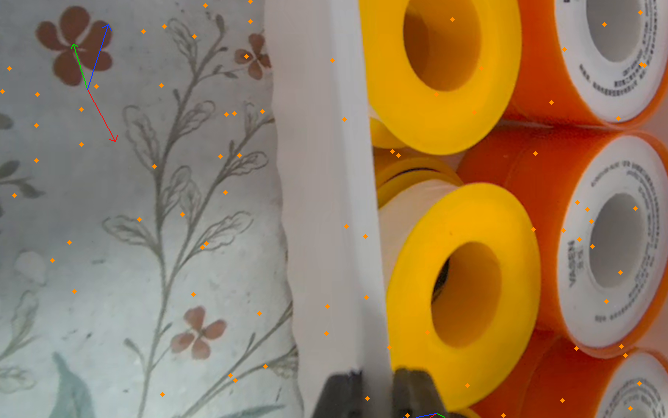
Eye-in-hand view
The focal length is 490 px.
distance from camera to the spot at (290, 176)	13.7 cm.
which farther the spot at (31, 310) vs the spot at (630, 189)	The spot at (630, 189).
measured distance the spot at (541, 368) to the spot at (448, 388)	5.8 cm.
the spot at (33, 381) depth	13.2 cm.
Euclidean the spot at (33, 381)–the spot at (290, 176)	7.3 cm.
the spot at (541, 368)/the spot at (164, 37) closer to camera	The spot at (164, 37).
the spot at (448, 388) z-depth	13.4 cm.
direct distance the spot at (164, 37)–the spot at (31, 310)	6.7 cm.
